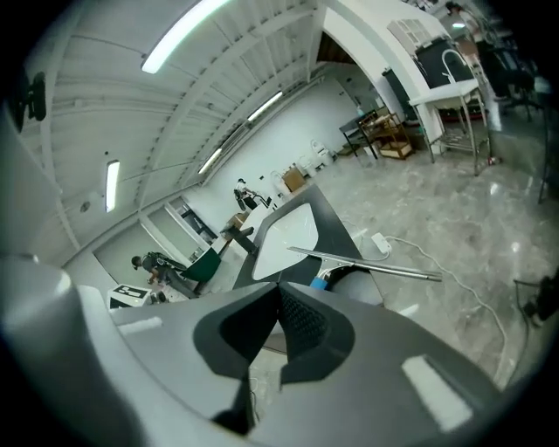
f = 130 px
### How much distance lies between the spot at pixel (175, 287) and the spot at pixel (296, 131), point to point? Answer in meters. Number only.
5.94

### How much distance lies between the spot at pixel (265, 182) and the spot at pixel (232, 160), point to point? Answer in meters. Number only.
1.66

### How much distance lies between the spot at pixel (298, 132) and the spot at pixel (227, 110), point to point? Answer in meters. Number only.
2.63

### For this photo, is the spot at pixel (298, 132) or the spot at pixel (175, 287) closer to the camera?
spot at pixel (175, 287)

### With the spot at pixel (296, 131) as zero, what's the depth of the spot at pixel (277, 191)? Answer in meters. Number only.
1.09

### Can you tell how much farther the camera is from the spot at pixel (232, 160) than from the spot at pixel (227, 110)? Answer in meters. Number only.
2.32

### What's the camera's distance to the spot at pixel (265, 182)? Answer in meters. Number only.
5.27

